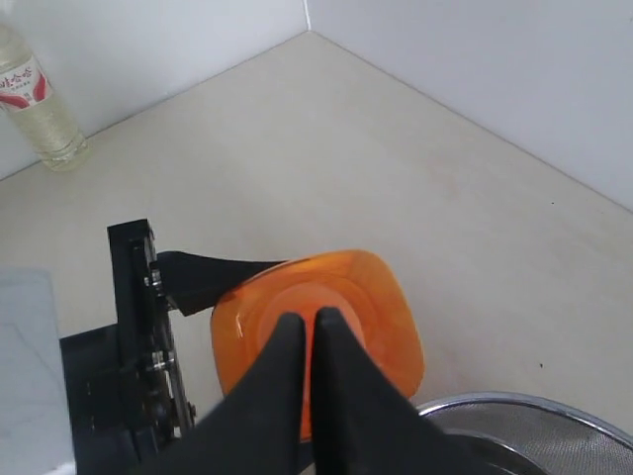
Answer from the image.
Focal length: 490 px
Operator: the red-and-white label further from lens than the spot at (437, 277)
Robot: Yep
